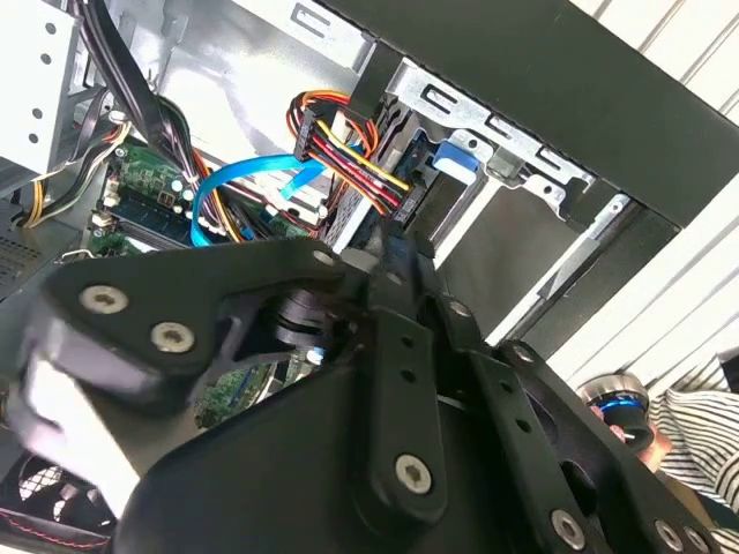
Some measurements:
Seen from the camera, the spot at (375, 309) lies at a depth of 9.9cm.
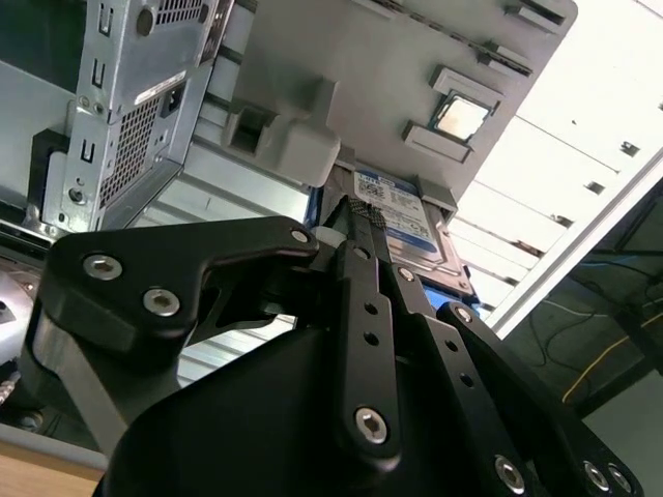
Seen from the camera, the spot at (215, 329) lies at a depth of 9.9cm.
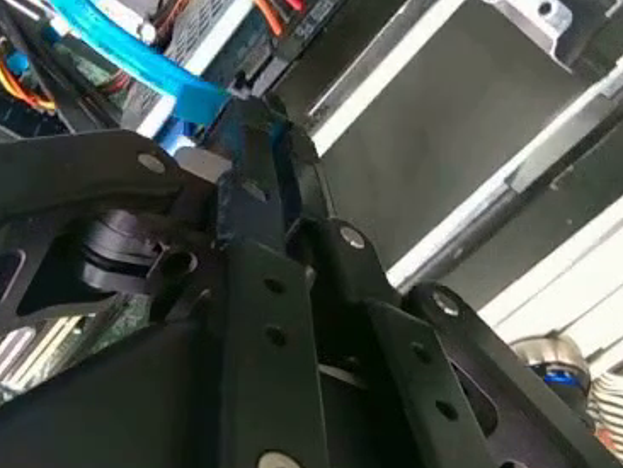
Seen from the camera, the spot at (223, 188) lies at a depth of 11.5cm.
